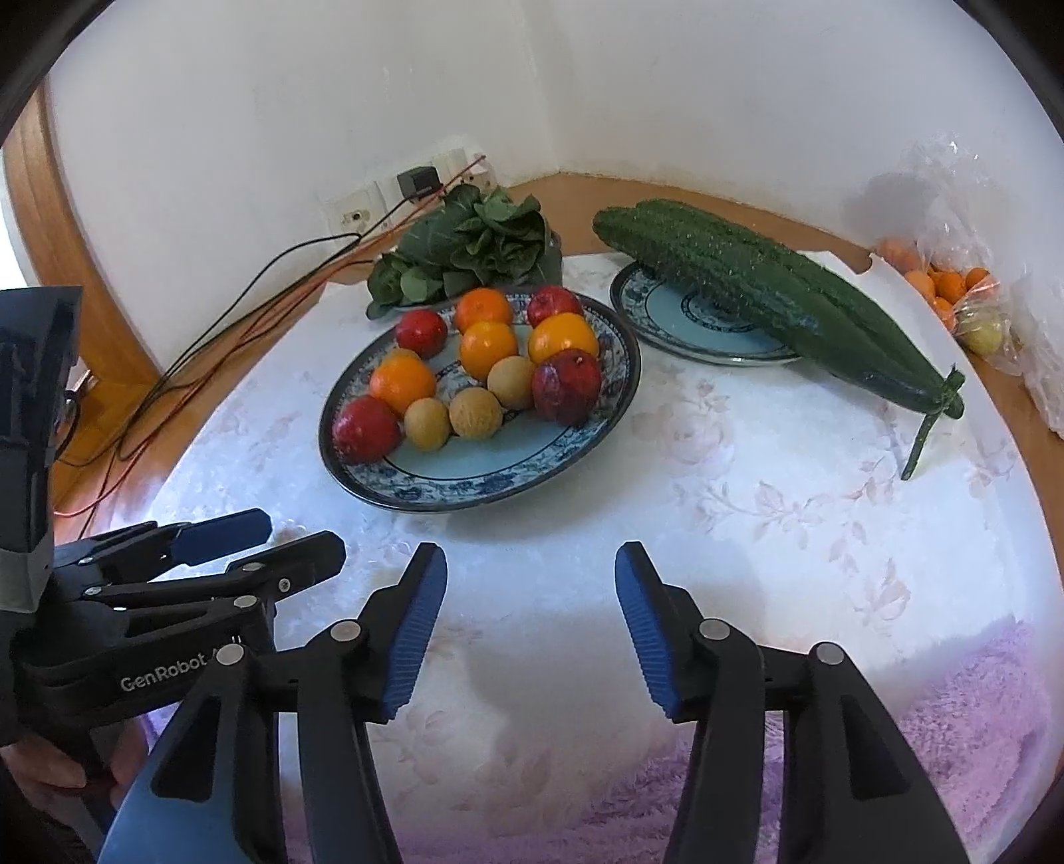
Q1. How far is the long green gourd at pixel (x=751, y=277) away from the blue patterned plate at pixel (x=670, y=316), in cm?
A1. roughly 7 cm

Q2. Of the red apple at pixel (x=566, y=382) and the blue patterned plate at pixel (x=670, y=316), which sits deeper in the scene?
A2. the blue patterned plate

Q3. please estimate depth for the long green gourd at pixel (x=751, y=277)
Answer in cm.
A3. roughly 18 cm

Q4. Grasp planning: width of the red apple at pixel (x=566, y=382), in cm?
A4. roughly 3 cm

